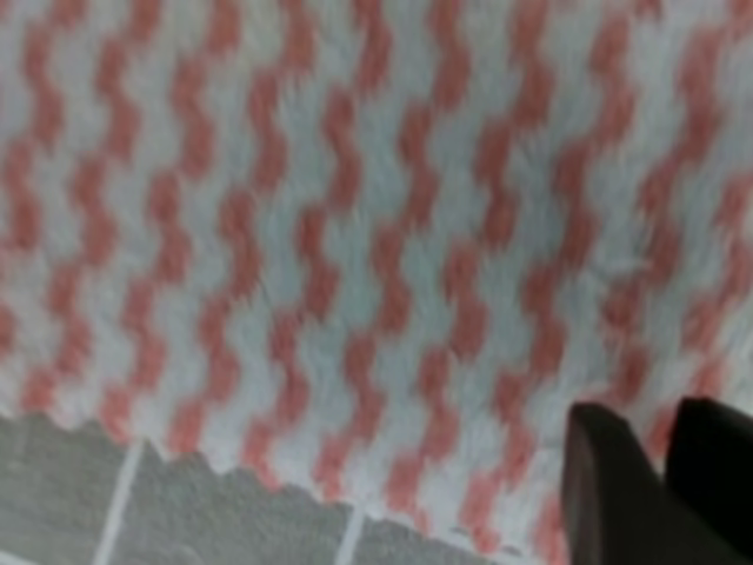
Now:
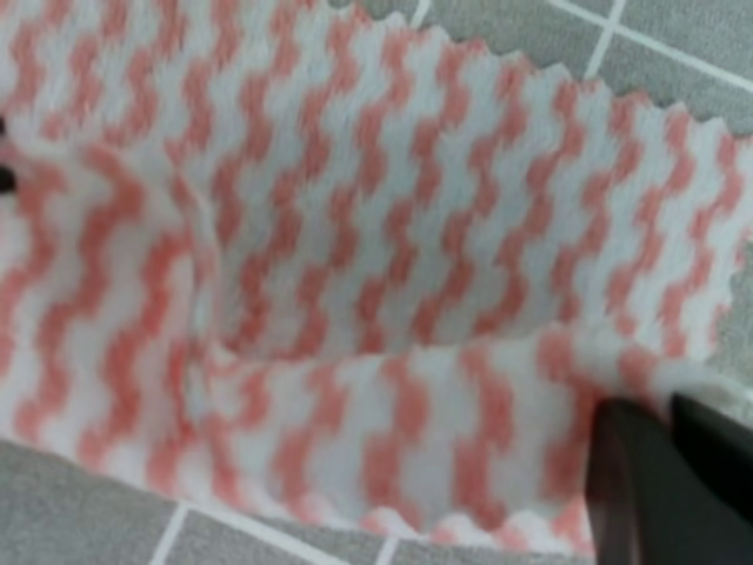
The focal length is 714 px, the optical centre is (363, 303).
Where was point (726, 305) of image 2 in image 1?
out of view
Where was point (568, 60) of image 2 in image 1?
out of view
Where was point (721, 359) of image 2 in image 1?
out of view
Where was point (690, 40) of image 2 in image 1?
out of view
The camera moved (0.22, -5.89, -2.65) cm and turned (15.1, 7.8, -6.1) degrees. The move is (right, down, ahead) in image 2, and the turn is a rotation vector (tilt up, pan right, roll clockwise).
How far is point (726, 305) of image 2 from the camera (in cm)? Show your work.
Same point in image 1: out of view, so can't triangulate
Depth by eye ~ 18.4 cm
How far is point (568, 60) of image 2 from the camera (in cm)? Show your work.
Same point in image 1: out of view, so can't triangulate
Depth by eye ~ 19.3 cm
